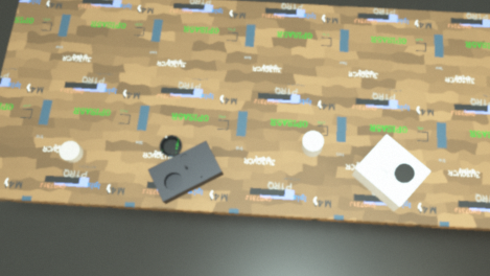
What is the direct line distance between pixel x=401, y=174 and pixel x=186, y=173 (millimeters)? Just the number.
457
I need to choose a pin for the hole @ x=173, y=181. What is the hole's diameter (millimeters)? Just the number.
40
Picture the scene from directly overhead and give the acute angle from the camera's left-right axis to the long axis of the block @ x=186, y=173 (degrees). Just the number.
27
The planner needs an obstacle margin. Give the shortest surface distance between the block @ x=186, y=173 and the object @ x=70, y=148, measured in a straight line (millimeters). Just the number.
161
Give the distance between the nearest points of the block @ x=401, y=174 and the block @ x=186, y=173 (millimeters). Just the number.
284
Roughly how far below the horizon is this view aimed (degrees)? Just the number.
71
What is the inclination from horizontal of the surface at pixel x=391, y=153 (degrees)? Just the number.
0
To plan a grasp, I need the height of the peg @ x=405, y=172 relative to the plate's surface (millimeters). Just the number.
11
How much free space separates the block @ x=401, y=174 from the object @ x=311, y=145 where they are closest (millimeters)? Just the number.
86
